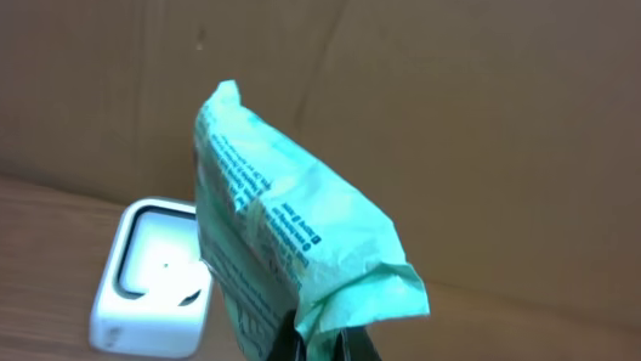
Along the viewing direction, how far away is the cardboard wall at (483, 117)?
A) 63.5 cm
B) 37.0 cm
B) 37.0 cm
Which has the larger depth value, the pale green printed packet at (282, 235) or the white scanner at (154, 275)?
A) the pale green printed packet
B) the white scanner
B) the white scanner
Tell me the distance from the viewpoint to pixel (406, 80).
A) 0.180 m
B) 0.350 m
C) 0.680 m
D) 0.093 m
B) 0.350 m
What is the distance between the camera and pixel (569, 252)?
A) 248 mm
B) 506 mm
B) 506 mm
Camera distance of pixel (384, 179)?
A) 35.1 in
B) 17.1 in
B) 17.1 in
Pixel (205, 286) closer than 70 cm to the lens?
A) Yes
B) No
A) Yes
